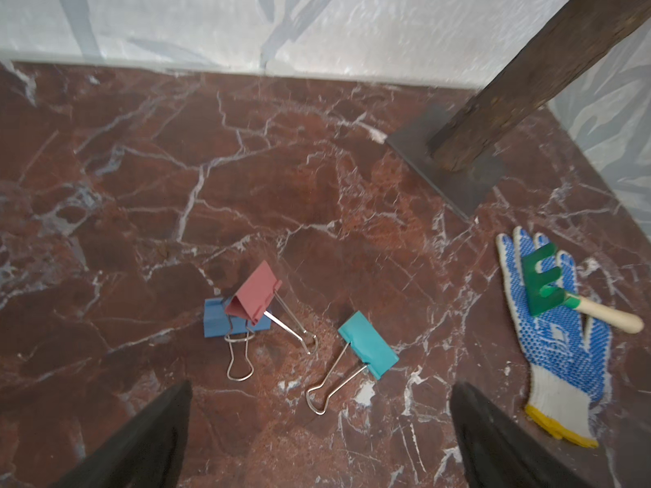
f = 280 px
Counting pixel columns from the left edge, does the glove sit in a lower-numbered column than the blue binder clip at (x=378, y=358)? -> No
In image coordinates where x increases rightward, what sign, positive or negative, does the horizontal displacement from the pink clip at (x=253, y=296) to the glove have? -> Positive
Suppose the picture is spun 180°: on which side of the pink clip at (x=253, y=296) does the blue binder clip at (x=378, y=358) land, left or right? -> Left
